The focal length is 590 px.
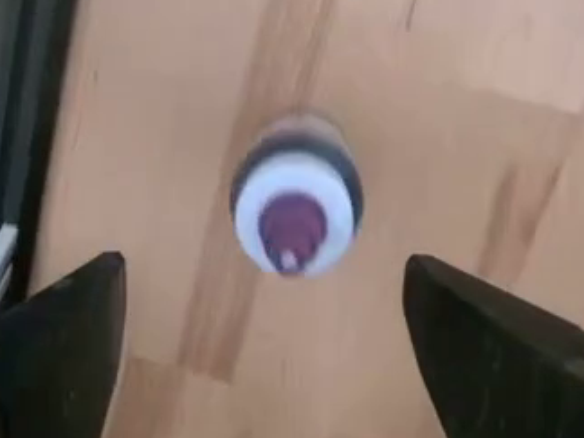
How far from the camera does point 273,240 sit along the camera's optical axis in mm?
130

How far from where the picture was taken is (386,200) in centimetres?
22.7

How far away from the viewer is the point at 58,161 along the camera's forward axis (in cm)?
23.0

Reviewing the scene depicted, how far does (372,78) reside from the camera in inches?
8.55

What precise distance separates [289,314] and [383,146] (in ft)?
0.249

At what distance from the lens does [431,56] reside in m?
0.215

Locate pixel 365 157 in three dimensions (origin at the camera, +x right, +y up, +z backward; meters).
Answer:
(0.027, 0.023, -0.224)

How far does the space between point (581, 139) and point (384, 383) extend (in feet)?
0.383

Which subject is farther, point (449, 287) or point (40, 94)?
point (40, 94)

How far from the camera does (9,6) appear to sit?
21.3 cm

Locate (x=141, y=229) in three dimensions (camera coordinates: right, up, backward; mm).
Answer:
(-62, -4, -234)

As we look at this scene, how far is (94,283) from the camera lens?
0.278 feet

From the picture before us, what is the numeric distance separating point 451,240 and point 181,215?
104mm

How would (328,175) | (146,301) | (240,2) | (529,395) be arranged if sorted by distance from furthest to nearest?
(146,301), (240,2), (328,175), (529,395)

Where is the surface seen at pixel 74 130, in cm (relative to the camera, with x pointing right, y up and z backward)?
(-8.8, 3.6, -22.6)

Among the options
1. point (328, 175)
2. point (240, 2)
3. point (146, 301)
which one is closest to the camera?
point (328, 175)

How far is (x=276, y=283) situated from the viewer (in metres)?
0.237

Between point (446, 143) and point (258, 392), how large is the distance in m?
0.125

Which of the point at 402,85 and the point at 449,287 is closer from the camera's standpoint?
the point at 449,287

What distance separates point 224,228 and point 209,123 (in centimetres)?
4.2

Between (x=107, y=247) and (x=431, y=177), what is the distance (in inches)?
5.18

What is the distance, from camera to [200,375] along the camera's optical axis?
0.814 feet

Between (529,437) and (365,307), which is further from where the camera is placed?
(365,307)
